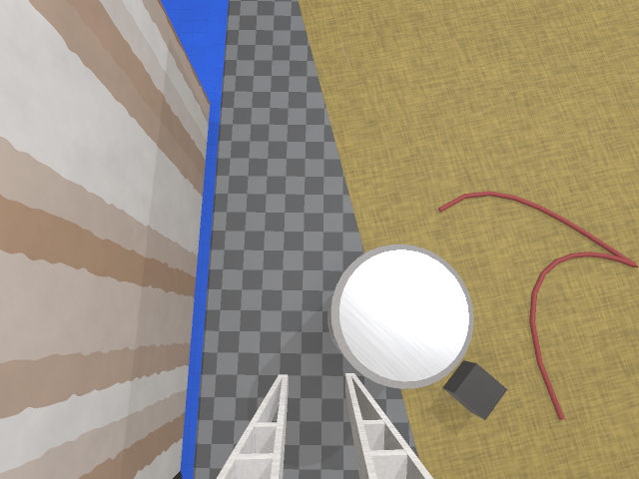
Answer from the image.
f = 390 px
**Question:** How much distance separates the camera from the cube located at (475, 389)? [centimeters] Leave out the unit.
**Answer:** 27.1

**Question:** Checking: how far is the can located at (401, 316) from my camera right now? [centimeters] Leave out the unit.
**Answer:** 19.9

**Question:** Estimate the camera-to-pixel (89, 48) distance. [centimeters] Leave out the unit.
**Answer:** 54.2

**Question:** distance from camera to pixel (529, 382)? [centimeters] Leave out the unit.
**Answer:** 29.6

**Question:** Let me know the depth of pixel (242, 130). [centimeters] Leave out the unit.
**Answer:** 34.4

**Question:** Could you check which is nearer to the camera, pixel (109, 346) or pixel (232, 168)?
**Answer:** pixel (232, 168)

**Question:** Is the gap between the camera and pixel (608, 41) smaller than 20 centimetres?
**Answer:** no

